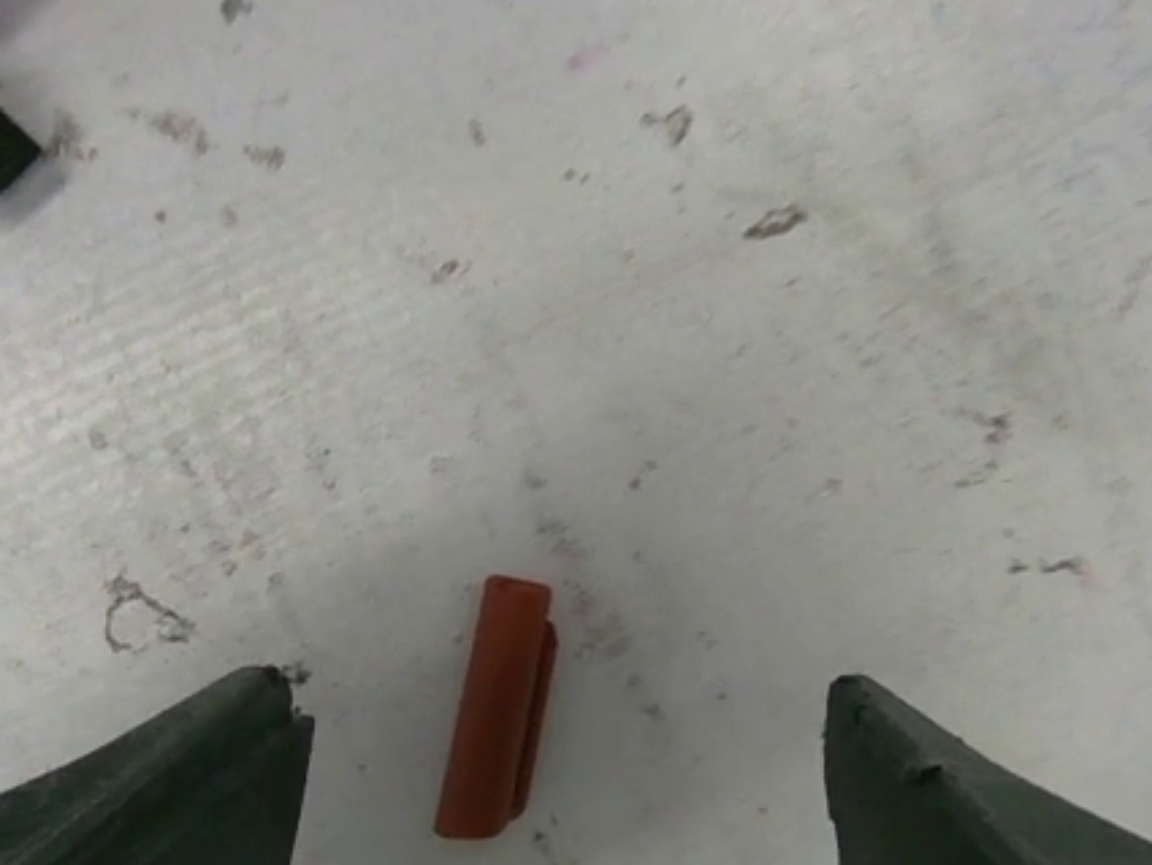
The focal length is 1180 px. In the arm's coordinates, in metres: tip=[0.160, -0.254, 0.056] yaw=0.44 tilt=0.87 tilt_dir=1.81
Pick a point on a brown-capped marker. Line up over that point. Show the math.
Brown-capped marker: pixel (510, 662)
Where the gripper would land: (508, 658)
Offset right in the image ≈ 0.000 m
Offset up in the image ≈ -0.001 m
Image right, in the arm's axes = (cos(yaw), sin(yaw)) = (cos(0.44), sin(0.44)) = (0.905, 0.426)
Image up, in the arm's axes = (-sin(yaw), cos(yaw)) = (-0.426, 0.905)
Move = offset right × image right + offset up × image up = 0.000 × (0.905, 0.426) + (-0.001) × (-0.426, 0.905) = (0.000, -0.001) m
Target = tip + move = (0.160, -0.254) + (0.000, -0.001) = (0.160, -0.255) m
Length of the move = √(0.000² + (-0.001)²) = 0.001 m
Lined up before the move (within 0.02 m)? 0.001 < 0.02, so yes
